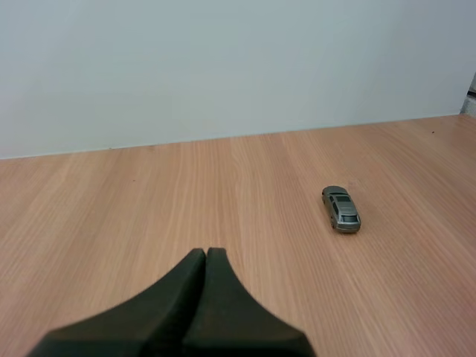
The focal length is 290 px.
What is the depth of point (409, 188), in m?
0.345
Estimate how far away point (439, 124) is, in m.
0.473
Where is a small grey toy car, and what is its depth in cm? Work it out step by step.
Pixel: (341, 210)
Edge pixels: (328, 214), (354, 205)
Size in the image = √((354 − 328)² + (214 − 205)²) = 28 px
Real size ≈ 2.7 cm
Distance = focal length × real size / size in the image = 290 × 2.7 / 28 = 28.0 cm
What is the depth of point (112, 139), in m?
0.472
